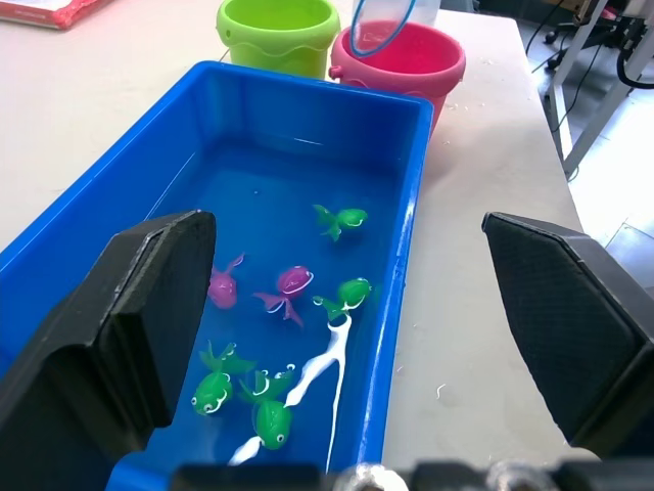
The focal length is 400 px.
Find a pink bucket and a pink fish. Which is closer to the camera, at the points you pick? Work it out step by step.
Pink bucket: pixel (421, 63), depth: about 37.7 cm
Pink fish: pixel (298, 276), depth: about 25.8 cm
Depths: 25.8 < 37.7
Closer: pink fish
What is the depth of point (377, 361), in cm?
17.1
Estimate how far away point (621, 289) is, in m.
0.063
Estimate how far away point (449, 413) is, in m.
0.222
